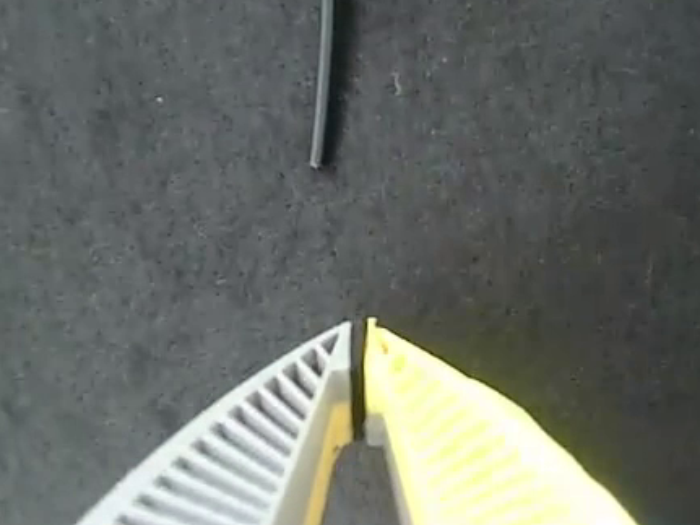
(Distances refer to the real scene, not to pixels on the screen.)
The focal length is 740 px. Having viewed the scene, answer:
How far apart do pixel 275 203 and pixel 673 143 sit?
7.4cm

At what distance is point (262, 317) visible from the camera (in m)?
0.141

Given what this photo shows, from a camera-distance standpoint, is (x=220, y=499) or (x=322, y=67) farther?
(x=322, y=67)

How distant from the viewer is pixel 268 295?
141 mm

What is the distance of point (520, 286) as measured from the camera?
0.435 ft

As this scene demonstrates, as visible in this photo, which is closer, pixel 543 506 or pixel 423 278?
pixel 543 506

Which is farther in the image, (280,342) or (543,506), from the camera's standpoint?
(280,342)

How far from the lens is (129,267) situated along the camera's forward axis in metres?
0.145

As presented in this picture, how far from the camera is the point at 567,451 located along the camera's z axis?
5.14 inches

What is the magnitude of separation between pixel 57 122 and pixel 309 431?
0.284 ft

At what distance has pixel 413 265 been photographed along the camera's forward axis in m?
0.136

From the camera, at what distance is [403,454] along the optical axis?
0.100 meters

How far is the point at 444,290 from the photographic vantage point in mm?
135

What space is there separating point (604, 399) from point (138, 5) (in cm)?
11.6

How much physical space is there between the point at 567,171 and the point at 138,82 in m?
0.084

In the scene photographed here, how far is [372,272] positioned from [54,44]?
0.078 m

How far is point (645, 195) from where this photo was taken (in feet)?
0.425

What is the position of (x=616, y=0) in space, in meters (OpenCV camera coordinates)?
(0.049, -0.048, 0.131)

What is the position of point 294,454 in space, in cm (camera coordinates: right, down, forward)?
(-0.7, 2.4, 9.6)

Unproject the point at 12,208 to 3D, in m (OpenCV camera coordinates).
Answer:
(-0.066, -0.011, 0.150)

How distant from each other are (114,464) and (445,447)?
2.94 inches
